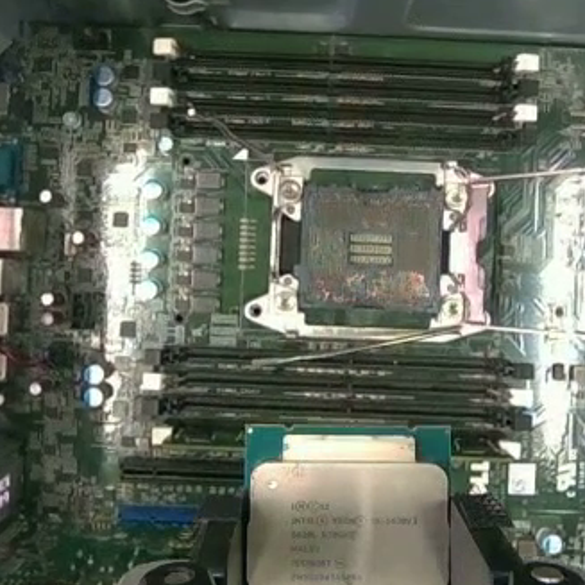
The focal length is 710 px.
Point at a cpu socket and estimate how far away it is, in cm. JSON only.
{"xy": [376, 240], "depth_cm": 29.9}
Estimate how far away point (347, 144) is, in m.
0.301
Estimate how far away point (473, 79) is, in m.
0.301
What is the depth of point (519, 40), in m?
0.303
